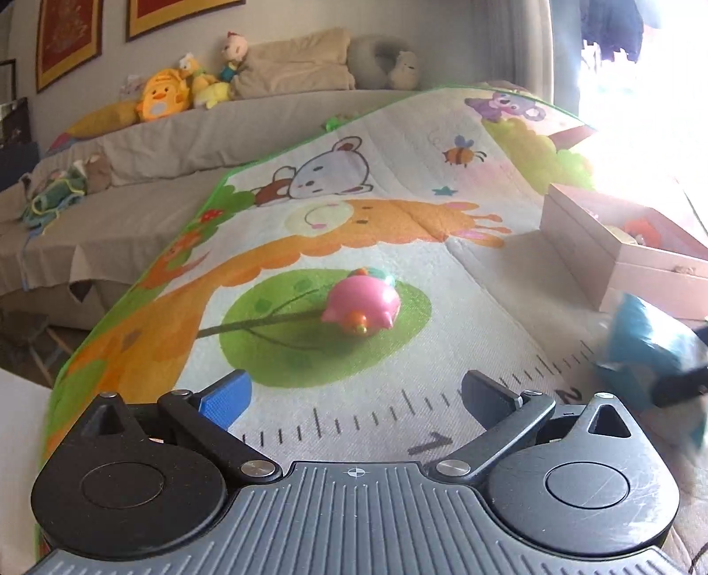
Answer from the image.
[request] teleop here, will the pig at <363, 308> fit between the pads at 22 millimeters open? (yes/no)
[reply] no
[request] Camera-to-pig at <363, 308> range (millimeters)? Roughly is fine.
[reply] 209 millimeters
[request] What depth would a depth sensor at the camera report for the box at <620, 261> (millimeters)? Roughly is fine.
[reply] 210 millimeters
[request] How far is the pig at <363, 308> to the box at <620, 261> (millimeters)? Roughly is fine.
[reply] 219 millimeters
